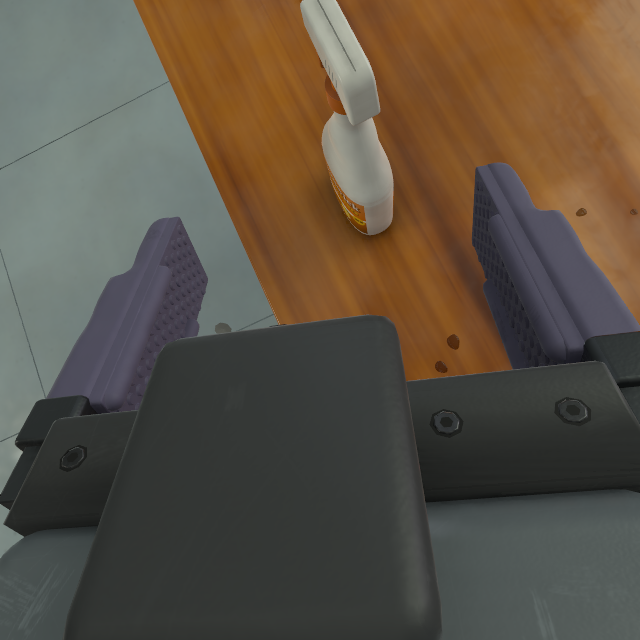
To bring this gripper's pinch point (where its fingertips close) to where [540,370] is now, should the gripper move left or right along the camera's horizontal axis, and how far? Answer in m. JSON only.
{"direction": "right", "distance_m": 0.032}

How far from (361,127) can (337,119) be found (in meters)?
0.02

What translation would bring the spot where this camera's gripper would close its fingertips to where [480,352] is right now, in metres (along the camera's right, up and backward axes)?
(0.183, -0.069, -0.375)

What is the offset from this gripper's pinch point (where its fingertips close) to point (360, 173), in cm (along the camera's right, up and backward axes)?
(3.6, 10.8, -28.1)

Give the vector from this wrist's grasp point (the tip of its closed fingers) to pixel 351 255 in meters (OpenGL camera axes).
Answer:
(0.036, 0.049, -0.414)

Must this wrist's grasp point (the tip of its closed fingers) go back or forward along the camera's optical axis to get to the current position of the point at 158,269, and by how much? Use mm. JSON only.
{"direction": "back", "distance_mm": 24}

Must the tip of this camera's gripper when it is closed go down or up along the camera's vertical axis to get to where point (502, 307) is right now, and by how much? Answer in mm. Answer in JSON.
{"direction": "down", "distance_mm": 28}

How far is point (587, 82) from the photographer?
1.823 ft

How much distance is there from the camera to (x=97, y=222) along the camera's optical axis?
148.4 centimetres

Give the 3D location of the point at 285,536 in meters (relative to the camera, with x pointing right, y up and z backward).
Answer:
(-0.003, -0.018, -0.039)

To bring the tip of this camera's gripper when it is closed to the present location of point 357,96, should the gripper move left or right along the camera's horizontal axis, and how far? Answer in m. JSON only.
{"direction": "right", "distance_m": 0.024}

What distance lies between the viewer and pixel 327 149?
465mm

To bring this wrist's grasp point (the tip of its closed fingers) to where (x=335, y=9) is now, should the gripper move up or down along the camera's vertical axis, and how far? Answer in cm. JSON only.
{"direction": "up", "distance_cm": 18.5}

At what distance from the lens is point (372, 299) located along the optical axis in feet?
1.83

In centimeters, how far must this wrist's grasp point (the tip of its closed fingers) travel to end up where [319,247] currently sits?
42.6

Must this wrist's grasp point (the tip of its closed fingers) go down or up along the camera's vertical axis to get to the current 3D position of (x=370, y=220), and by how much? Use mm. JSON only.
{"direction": "up", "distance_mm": 80}

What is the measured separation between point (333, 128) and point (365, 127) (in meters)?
0.03

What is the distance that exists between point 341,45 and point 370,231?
0.830 ft

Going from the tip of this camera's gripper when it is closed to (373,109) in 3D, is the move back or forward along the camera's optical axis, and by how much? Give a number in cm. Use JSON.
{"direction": "forward", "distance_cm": 18.3}

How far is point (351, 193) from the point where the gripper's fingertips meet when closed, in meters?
0.33
